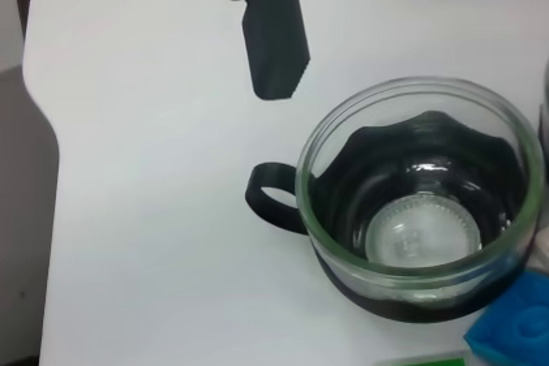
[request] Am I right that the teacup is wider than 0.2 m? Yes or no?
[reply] no
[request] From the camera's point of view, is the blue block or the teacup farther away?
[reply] teacup
